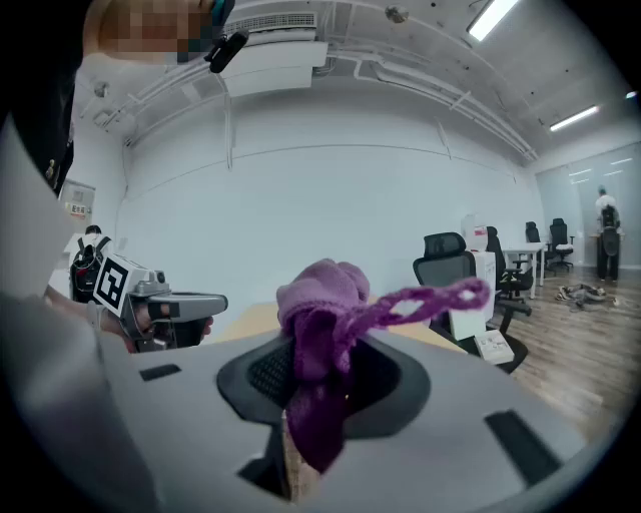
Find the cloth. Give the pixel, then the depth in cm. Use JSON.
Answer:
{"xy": [317, 321], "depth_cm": 8.5}

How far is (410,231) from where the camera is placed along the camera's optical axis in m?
1.386

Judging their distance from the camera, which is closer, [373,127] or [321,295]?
[321,295]

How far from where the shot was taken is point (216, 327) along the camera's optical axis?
1204 mm

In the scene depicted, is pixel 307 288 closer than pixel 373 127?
Yes

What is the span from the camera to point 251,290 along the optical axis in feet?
4.095

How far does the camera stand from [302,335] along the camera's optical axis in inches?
3.31

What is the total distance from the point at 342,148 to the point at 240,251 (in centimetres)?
138.2

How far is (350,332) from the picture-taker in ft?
0.265

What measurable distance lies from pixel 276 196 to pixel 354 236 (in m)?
0.782

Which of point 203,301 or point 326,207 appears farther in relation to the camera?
point 326,207

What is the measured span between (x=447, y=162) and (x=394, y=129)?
2.647 ft

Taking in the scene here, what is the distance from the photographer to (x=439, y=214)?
1.421m

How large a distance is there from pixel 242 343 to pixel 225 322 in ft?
5.155

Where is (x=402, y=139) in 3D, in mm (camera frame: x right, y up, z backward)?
(891, 1306, -1385)

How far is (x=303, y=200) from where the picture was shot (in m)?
1.299

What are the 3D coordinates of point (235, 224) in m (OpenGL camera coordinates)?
(-0.801, 0.257, -1.242)

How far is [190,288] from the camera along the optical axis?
3.883 feet
